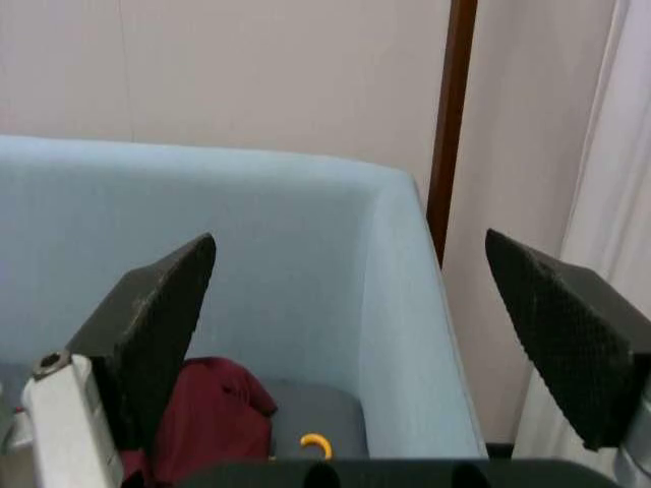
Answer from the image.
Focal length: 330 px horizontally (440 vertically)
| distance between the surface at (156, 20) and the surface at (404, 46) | 55.1cm |
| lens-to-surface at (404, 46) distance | 72.5cm |
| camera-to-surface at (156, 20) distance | 72.6cm |
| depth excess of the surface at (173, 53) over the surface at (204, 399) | 21.4cm |
